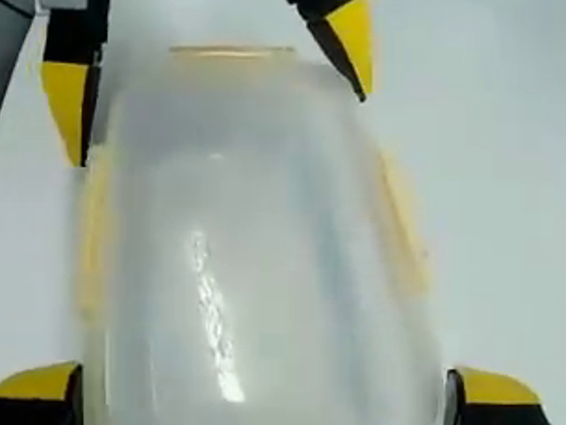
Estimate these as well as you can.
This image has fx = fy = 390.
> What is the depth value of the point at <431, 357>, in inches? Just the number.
7.2
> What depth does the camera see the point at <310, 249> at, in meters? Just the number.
0.182
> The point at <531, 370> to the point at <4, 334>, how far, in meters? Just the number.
0.293
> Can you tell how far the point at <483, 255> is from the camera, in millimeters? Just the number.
225
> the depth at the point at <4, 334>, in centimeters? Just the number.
15.4
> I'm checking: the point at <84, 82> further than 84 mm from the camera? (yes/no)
yes
